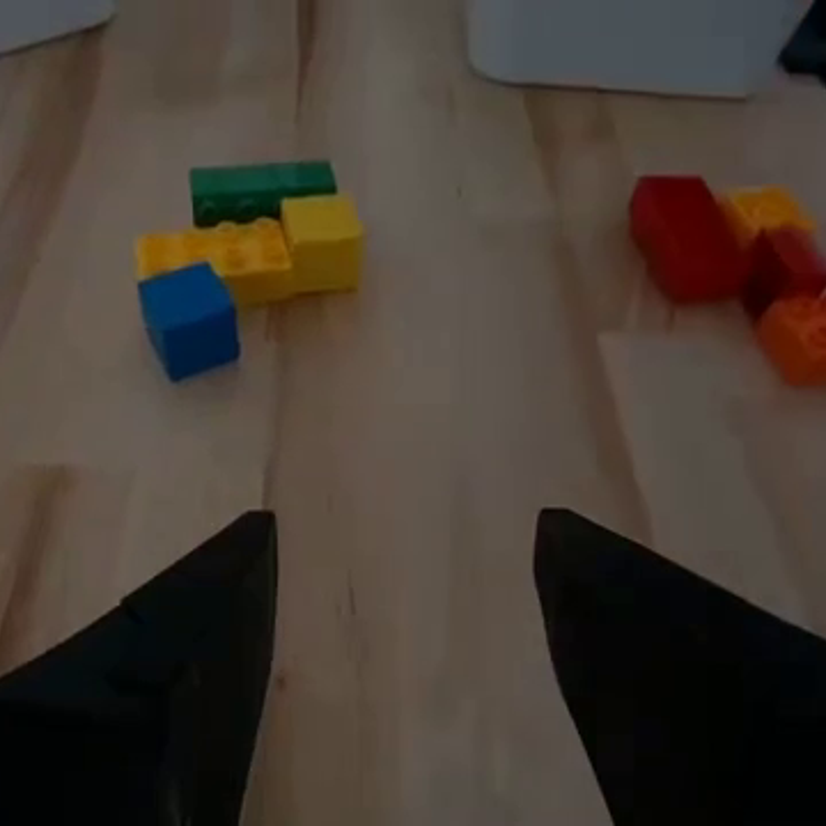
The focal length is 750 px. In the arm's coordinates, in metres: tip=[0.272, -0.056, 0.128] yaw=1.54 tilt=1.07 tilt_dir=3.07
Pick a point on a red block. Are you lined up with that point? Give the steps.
Red block: pixel (698, 262)
Where the gripper would land if lowered straight down: (348, 793)
Error right in the image: about 0.151 m
Error up in the image: about 0.207 m
Image right, in the arm's axes = (cos(yaw), sin(yaw)) = (cos(1.54), sin(1.54)) = (0.031, 1.000)
Image up, in the arm's axes = (-sin(yaw), cos(yaw)) = (-1.000, 0.031)
Move = error right * image right + error up * image up = 0.151 * (0.031, 1.000) + 0.207 * (-1.000, 0.031) = (-0.202, 0.157) m
Target = tip + move = (0.272, -0.056) + (-0.202, 0.157) = (0.070, 0.101) m
Distance to move = sqrt((-0.202)^2 + 0.157^2) = 0.256 m
Lined up (within 0.02 m)? 0.256 >= 0.02, so no
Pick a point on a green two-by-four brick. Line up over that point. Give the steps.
Green two-by-four brick: pixel (239, 193)
Where the gripper would land if lowered straight down: (348, 793)
Error right in the image: about -0.051 m
Error up in the image: about 0.229 m
Image right, in the arm's axes = (cos(yaw), sin(yaw)) = (cos(1.54), sin(1.54)) = (0.031, 1.000)
Image up, in the arm's axes = (-sin(yaw), cos(yaw)) = (-1.000, 0.031)
Move = error right * image right + error up * image up = -0.051 * (0.031, 1.000) + 0.229 * (-1.000, 0.031) = (-0.231, -0.044) m
Target = tip + move = (0.272, -0.056) + (-0.231, -0.044) = (0.041, -0.100) m
Distance to move = sqrt((-0.231)^2 + (-0.044)^2) = 0.235 m
Lined up before the move (within 0.02 m)? 0.235 >= 0.02, so no
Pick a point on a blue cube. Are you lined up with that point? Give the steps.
Blue cube: pixel (189, 310)
Where the gripper would land if lowered straight down: (348, 793)
Error right in the image: about -0.063 m
Error up in the image: about 0.157 m
Image right, in the arm's axes = (cos(yaw), sin(yaw)) = (cos(1.54), sin(1.54)) = (0.031, 1.000)
Image up, in the arm's axes = (-sin(yaw), cos(yaw)) = (-1.000, 0.031)
Move = error right * image right + error up * image up = -0.063 * (0.031, 1.000) + 0.157 * (-1.000, 0.031) = (-0.159, -0.058) m
Target = tip + move = (0.272, -0.056) + (-0.159, -0.058) = (0.113, -0.114) m
Distance to move = sqrt((-0.159)^2 + (-0.058)^2) = 0.169 m
Lined up (within 0.02 m)? 0.169 >= 0.02, so no
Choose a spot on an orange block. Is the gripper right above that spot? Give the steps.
Orange block: pixel (815, 340)
Where the gripper would land if lowered straight down: (348, 793)
Error right in the image: about 0.187 m
Error up in the image: about 0.164 m
Image right, in the arm's axes = (cos(yaw), sin(yaw)) = (cos(1.54), sin(1.54)) = (0.031, 1.000)
Image up, in the arm's axes = (-sin(yaw), cos(yaw)) = (-1.000, 0.031)
Move = error right * image right + error up * image up = 0.187 * (0.031, 1.000) + 0.164 * (-1.000, 0.031) = (-0.158, 0.192) m
Target = tip + move = (0.272, -0.056) + (-0.158, 0.192) = (0.114, 0.136) m
Distance to move = sqrt((-0.158)^2 + 0.192^2) = 0.249 m
Lined up (within 0.02 m)? 0.249 >= 0.02, so no
